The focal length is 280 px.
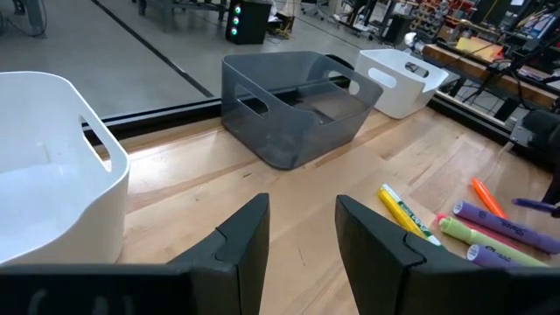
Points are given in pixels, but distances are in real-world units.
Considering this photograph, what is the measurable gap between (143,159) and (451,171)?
0.426 meters

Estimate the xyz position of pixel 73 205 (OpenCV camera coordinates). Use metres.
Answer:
(-0.165, 0.036, 0.223)

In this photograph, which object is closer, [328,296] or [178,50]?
[328,296]

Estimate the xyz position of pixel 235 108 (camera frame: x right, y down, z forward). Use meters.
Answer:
(-0.054, -0.061, 0.335)

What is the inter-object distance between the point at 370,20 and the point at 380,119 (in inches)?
190.43

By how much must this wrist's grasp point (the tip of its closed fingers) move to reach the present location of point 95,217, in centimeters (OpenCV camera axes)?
(-11.1, 1.2, 4.3)

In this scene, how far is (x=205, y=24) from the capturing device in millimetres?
3857

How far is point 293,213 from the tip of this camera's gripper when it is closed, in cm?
17.2

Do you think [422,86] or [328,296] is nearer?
[328,296]

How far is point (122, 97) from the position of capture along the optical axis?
1.951 metres

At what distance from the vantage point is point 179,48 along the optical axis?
2.932 m

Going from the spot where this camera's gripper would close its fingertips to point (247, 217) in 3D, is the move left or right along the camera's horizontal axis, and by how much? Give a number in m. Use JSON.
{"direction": "left", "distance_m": 0.020}

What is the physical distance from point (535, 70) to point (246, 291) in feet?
6.675

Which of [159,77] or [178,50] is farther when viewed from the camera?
[178,50]

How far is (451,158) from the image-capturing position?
466mm

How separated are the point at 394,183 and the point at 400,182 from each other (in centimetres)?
1.2

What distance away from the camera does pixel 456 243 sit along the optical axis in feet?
0.995

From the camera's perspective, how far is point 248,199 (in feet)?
0.915

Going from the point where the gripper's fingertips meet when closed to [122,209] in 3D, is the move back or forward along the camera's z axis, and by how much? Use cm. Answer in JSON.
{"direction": "forward", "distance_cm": 6.4}

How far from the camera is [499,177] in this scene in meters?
0.459

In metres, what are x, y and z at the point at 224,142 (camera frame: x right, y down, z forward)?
(-0.069, -0.021, 0.344)

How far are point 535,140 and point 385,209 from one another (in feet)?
1.485

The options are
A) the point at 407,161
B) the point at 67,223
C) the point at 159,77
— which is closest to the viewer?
the point at 67,223

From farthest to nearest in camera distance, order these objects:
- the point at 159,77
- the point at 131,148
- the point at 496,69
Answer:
the point at 159,77
the point at 496,69
the point at 131,148

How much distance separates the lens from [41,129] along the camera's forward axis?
22.6 cm

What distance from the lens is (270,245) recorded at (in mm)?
242

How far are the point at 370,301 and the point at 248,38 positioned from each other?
3722mm
